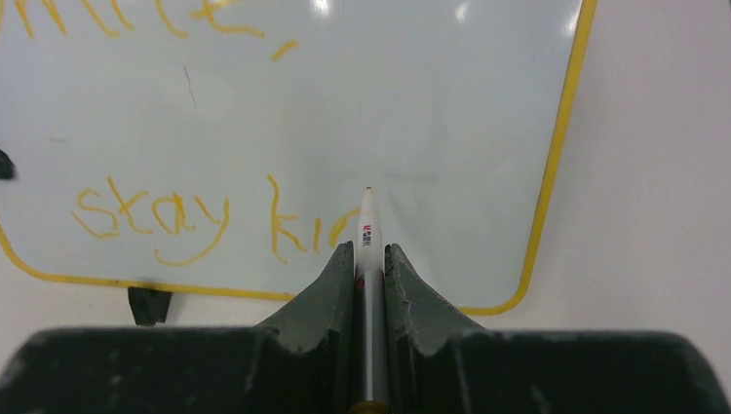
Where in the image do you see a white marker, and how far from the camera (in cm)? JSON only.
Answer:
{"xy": [368, 246], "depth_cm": 14.9}

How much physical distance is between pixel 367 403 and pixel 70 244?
0.964 feet

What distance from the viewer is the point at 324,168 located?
24.2 centimetres

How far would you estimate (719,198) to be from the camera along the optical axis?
0.340 m

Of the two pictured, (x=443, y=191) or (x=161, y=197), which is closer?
(x=443, y=191)

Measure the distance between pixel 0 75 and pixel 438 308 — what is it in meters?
0.281

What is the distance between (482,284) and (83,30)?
0.876 feet

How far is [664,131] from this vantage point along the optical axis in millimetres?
366

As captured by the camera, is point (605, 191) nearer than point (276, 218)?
No

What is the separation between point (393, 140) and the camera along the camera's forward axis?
0.752ft

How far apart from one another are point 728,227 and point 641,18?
9.01 inches

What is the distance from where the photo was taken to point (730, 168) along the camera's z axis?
1.150 feet

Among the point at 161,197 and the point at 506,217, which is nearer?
the point at 506,217

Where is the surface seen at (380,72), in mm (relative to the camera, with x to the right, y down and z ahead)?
(8, -68, 213)

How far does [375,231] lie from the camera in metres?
0.164

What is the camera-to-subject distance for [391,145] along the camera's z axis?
0.756 feet

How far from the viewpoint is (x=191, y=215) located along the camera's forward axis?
10.58 inches

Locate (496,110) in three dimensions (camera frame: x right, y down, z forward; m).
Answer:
(0.068, -0.050, 0.215)
